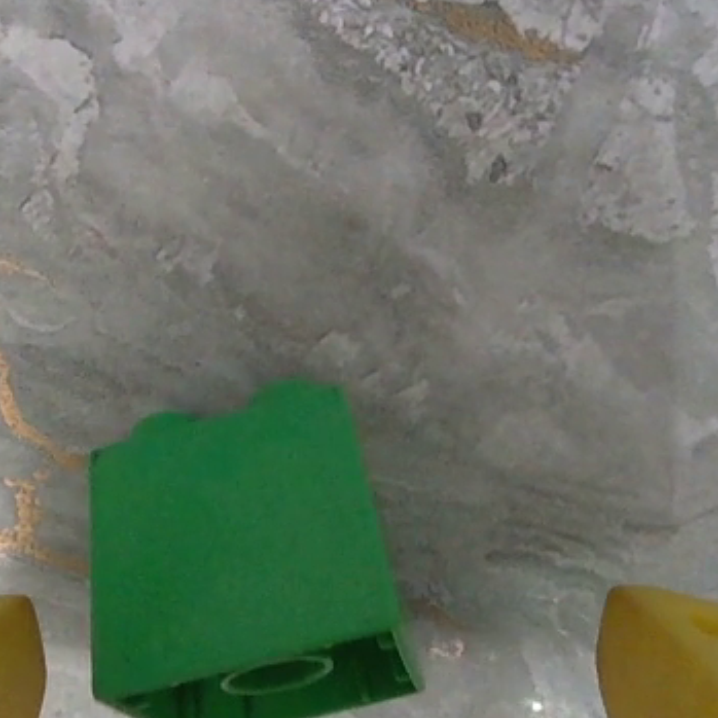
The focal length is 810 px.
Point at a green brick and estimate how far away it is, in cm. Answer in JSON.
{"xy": [243, 593], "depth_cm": 8.1}
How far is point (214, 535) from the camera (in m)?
0.09
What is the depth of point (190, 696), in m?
0.10
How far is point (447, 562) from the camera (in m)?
0.11
